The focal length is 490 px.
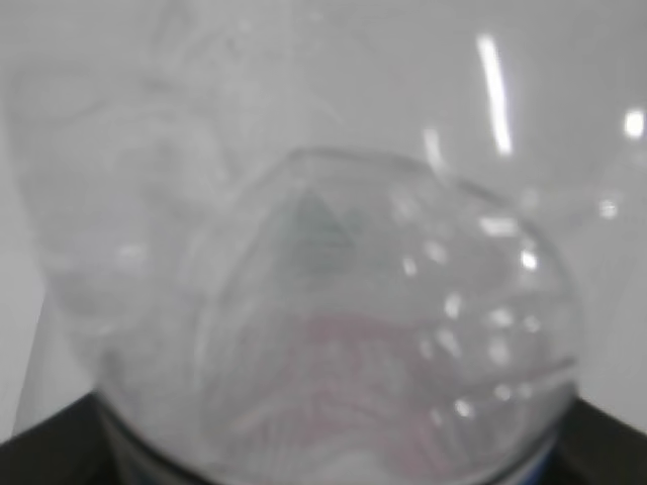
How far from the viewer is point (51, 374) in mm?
402

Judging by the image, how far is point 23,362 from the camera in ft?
1.336

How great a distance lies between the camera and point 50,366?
40.5 centimetres

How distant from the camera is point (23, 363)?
407mm

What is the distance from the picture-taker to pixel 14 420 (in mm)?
394

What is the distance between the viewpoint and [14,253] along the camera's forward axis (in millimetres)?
422

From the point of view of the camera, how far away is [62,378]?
40.1 cm
